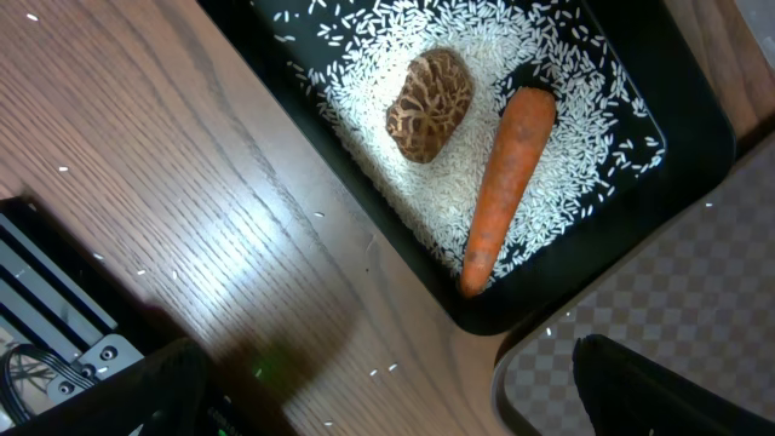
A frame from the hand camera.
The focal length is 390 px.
| the black tray near (636, 24) left-right offset from the gripper axis | Right by 13.8 cm. |
| the carrot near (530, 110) distance along gripper axis | 15.4 cm. |
| the black tray near (636, 24) forward distance from tips along the gripper's axis | 17.4 cm. |
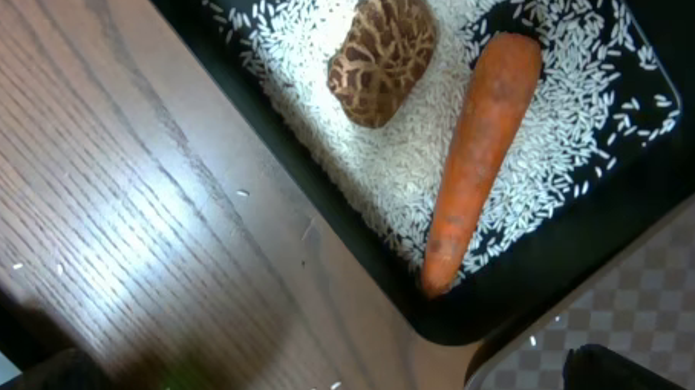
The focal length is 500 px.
| the black tray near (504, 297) left-right offset from the gripper axis | Right by 9.1 cm. |
| the black tray distance along gripper axis | 14.2 cm. |
| the carrot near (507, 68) forward distance from tips along the gripper's axis | 15.3 cm. |
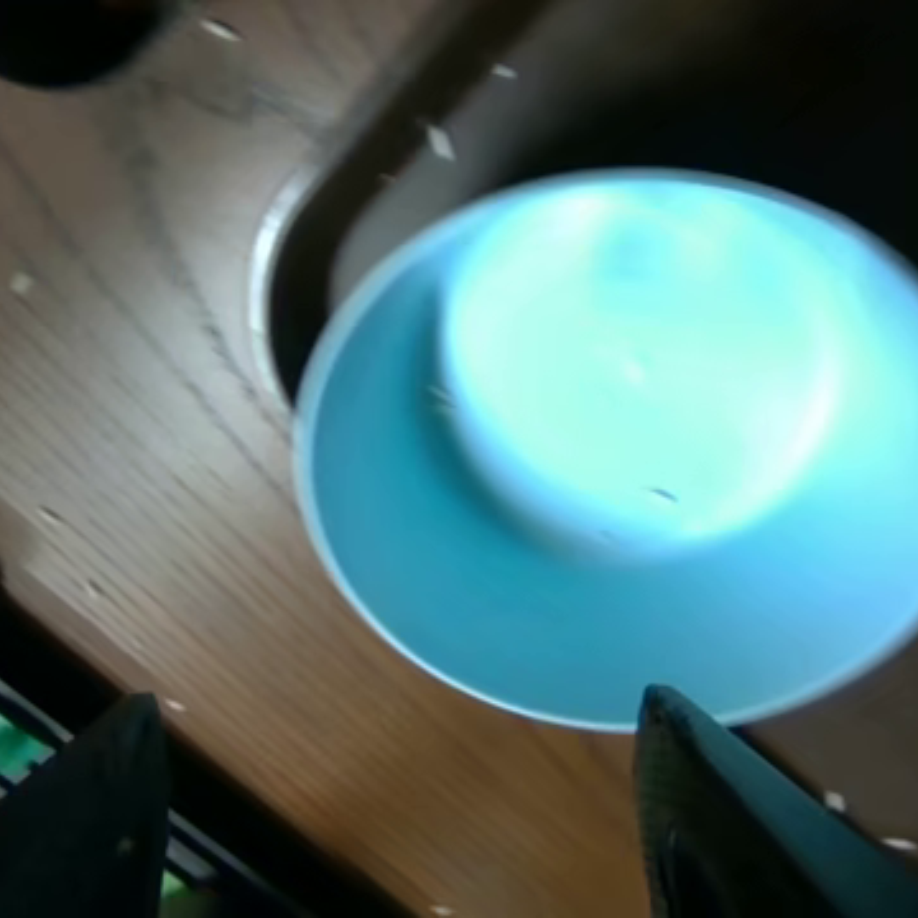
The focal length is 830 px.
| the light blue cup left-right offset from the gripper axis | Right by 5.9 cm. |
| the light blue cup distance along gripper axis | 11.4 cm. |
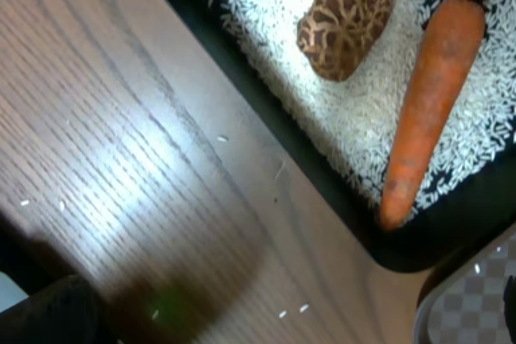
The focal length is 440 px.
| the black tray near (452, 229) left-right offset from the gripper axis | Right by 9.1 cm. |
| the black tray near (452, 229) distance along gripper axis | 14.2 cm. |
